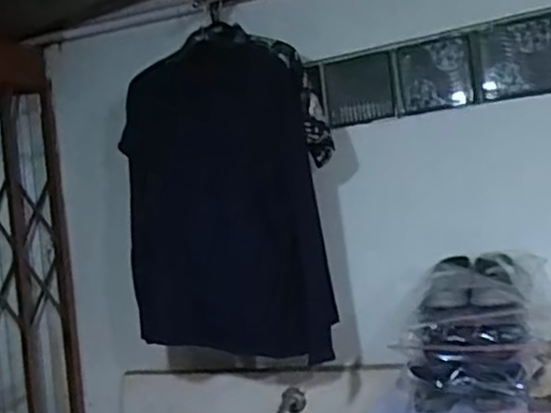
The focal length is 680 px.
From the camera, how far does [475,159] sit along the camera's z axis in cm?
165.1

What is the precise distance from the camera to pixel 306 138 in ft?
4.994

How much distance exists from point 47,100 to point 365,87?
1.015 meters

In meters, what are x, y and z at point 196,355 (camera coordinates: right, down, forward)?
(-0.231, 0.434, 1.972)

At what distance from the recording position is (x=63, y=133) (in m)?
2.022

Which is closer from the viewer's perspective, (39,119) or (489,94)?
(489,94)

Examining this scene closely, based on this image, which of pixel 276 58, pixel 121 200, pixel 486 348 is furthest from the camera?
pixel 121 200

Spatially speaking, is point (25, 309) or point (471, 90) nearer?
point (471, 90)

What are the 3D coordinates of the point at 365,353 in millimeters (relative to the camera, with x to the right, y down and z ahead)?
(224, 368, 1728)

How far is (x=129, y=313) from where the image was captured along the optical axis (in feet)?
6.716

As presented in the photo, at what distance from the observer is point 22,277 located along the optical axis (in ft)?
6.753

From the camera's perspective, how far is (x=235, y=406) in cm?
188.7

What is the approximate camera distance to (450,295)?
4.481 ft

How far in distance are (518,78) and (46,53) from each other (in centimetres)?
141.2

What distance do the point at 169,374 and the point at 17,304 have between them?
51.9cm

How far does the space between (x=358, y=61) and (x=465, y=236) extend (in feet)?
1.851

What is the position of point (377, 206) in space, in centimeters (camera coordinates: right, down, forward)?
(25.4, -0.1, 171.3)

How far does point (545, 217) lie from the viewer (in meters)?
1.624

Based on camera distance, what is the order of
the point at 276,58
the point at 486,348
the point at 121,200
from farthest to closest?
1. the point at 121,200
2. the point at 276,58
3. the point at 486,348

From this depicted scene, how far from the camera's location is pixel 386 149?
1.690m

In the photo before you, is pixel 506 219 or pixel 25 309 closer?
pixel 506 219

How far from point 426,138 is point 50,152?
1175 mm

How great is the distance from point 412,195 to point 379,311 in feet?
0.990
